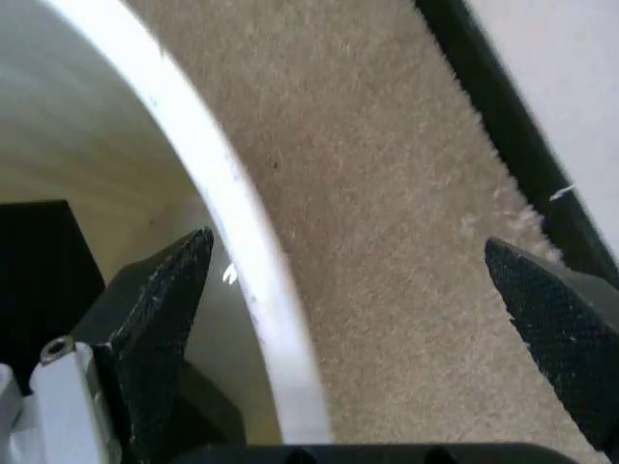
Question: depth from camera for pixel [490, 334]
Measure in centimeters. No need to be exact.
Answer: 33 centimeters

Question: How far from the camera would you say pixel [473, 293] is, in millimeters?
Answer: 332 millimeters

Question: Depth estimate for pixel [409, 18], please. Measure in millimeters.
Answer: 340 millimeters

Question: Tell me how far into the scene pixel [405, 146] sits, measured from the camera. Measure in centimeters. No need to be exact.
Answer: 34 centimeters

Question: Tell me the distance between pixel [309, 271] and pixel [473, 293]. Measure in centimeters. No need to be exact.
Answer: 18 centimeters

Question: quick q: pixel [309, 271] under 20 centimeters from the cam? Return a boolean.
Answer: false

